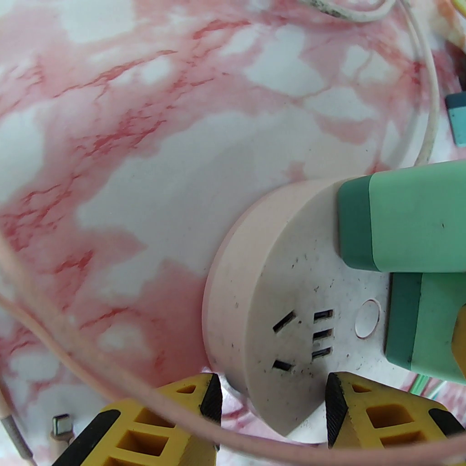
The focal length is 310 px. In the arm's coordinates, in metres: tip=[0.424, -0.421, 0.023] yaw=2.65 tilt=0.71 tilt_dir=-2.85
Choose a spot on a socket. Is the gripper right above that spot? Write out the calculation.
Socket: at (285, 273)
Going straight down, the gripper lands at: (255, 376)
Error right in the image ≈ 0.000 m
Error up in the image ≈ 0.035 m
Image right, in the arm's axes = (cos(yaw), sin(yaw)) = (cos(2.65), sin(2.65)) = (-0.882, 0.472)
Image up, in the arm's axes = (-sin(yaw), cos(yaw)) = (-0.472, -0.882)
Move = error right × image right + error up × image up = 0.000 × (-0.882, 0.472) + 0.035 × (-0.472, -0.882) = (-0.017, -0.031) m
Target = tip + move = (0.424, -0.421) + (-0.017, -0.031) = (0.407, -0.452) m
Distance to move = √((-0.017)² + (-0.031)²) = 0.035 m
Lined up (within 0.02 m)? 0.035 ≥ 0.02, so no
